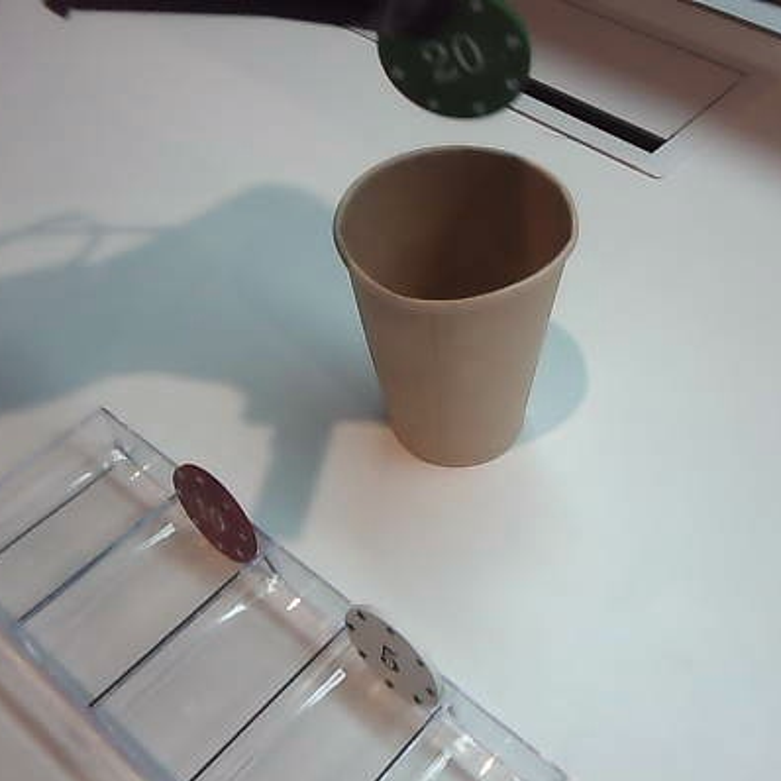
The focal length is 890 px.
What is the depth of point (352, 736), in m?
0.275
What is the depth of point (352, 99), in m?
0.477
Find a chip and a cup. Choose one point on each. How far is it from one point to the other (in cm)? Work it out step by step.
Chip: at (456, 52), depth ≈ 22.1 cm
Cup: at (460, 312), depth ≈ 25.8 cm
Offset across the image ≈ 5.8 cm
Depth offset = 25.8 - 22.1 = 3.7 cm
Distance = √(offset across the image² + depth offset²) = √(5.8² + 3.7²) = 6.9 cm
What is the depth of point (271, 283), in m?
0.395
